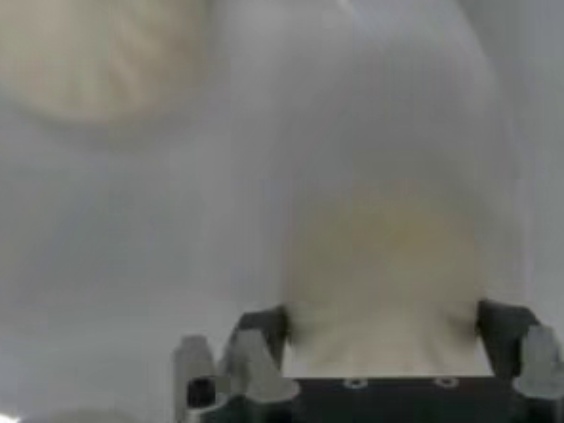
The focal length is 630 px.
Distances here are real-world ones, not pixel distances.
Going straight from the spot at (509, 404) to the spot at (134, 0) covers 170 mm.
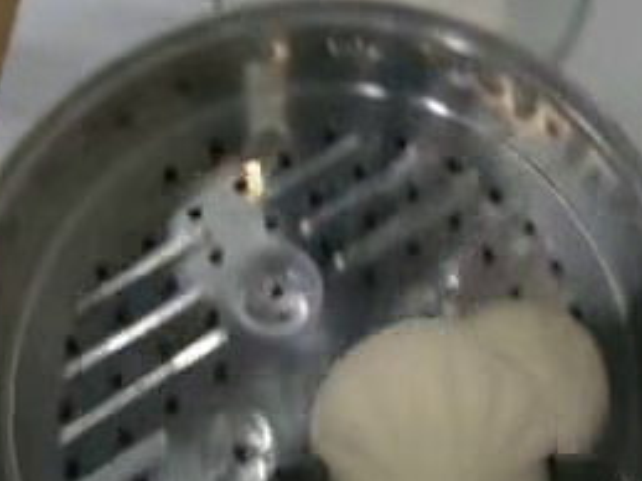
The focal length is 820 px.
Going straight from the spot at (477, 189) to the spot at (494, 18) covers 78 mm.
